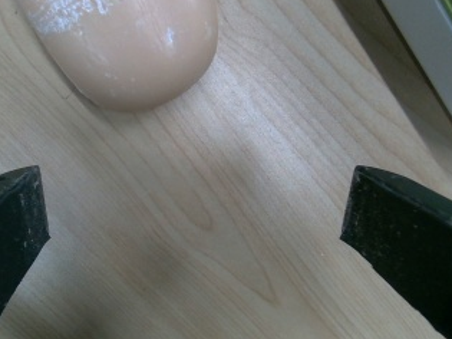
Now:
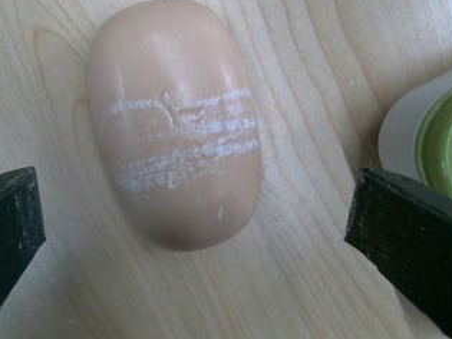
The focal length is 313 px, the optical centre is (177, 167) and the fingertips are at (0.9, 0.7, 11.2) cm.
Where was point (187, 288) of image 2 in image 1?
[172, 165]
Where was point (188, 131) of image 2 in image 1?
out of view
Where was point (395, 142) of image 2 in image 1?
out of view
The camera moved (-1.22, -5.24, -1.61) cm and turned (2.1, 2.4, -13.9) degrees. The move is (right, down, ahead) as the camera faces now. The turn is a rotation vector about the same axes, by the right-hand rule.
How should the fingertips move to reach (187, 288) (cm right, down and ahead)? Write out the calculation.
Same point in image 1: (172, 165)
Lens distortion: small
Corrected for the turn = (172, 165) rotated by (-2.1, -2.4, 13.9) degrees = (158, 174)
Parallax in y = 174 − 288 = -114 px
Pixels from centre = 174 − 167 = 7 px
Depth = (focal length × move down − pixels from centre × move ahead) ÷ parallax = (313 × (-5.24) − 7 × (-1.61)) ÷ (-114) = (-1640.12 − (-11.27)) ÷ (-114) = -1628.85 ÷ (-114) = 14.3 cm
Right of the camera = (x − centre x) × depth ÷ focal length = (187 − 177) × 14.3 ÷ 313 = 0.5 cm
Down from the camera = (y − centre y) × depth ÷ focal length = (288 − 167) × 14.3 ÷ 313 = 5.5 cm
From the fingertips = (right, down, depth) − fingertips = (0.5, 5.5, 14.3) − (0.9, 0.7, 11.2) = (-0.4, 4.8, 3.1) cm
Would closing now pinch that exact spot? no
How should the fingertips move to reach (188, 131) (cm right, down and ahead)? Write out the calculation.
Same point in image 1: out of view, so can't triangulate
Depth ≈ 10.3 cm
Right of the camera = (x − centre x) × depth ÷ focal length = (188 − 177) × 10.3 ÷ 313 = 0.4 cm
Down from the camera = (y − centre y) × depth ÷ focal length = (131 − 167) × 10.3 ÷ 313 = -1.2 cm
From the fingertips = (right, down, depth) − fingertips = (0.4, -1.2, 10.3) − (0.9, 0.7, 11.2) = (-0.5, -1.9, -0.9) cm
Would closing now pinch that exact spot? no
